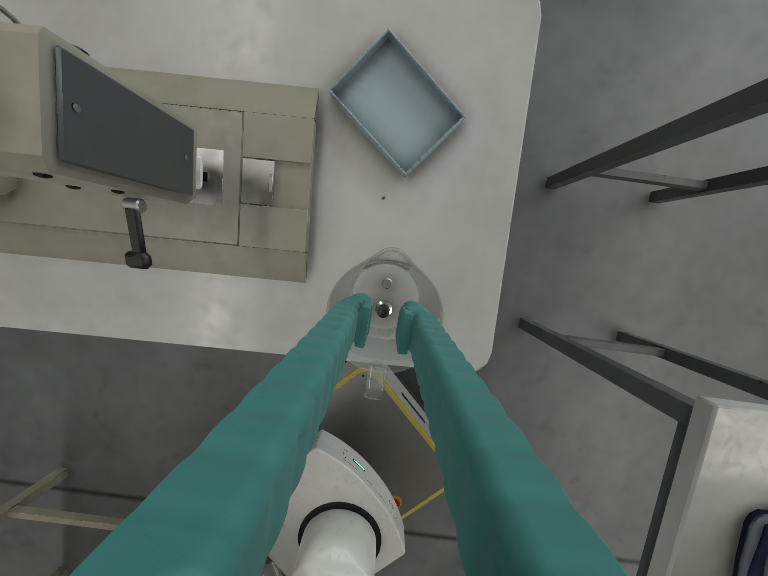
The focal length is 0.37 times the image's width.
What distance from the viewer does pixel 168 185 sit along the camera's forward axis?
0.300 metres

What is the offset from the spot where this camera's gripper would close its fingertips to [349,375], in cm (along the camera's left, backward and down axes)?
(11.0, -67.2, 24.6)

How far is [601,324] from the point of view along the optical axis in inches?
48.38

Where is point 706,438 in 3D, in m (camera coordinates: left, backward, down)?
(-0.508, -0.480, 0.237)

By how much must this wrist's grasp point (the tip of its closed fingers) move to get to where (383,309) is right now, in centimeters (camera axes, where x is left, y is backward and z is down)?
(0.1, -12.3, -0.4)

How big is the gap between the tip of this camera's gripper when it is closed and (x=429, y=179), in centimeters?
23.8

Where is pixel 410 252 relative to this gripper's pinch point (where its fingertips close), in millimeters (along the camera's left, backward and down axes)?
(-39, -145, -86)

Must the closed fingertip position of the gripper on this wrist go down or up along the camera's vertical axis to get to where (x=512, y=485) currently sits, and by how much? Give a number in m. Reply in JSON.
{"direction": "down", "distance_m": 0.017}

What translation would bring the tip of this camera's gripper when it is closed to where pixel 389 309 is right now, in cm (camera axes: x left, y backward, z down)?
(-0.8, -13.0, -0.3)

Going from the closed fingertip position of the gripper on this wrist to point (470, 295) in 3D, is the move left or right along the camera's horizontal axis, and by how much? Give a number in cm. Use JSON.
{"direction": "right", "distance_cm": 12.8}

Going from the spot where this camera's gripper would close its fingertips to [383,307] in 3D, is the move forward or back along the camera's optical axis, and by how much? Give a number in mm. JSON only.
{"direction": "forward", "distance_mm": 123}

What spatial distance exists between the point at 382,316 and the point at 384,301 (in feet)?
0.091

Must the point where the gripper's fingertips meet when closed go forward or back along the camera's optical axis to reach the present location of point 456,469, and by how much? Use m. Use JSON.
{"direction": "back", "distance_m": 0.200}

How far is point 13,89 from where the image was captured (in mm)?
189

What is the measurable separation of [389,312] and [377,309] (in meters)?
0.019

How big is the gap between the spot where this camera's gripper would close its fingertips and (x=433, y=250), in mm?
184

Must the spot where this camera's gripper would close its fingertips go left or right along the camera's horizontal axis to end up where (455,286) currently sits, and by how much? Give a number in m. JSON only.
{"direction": "right", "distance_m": 0.106}

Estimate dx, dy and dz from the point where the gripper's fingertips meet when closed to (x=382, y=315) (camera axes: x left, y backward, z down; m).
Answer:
(0.002, -0.124, 0.005)

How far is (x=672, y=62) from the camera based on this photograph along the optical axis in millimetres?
1106
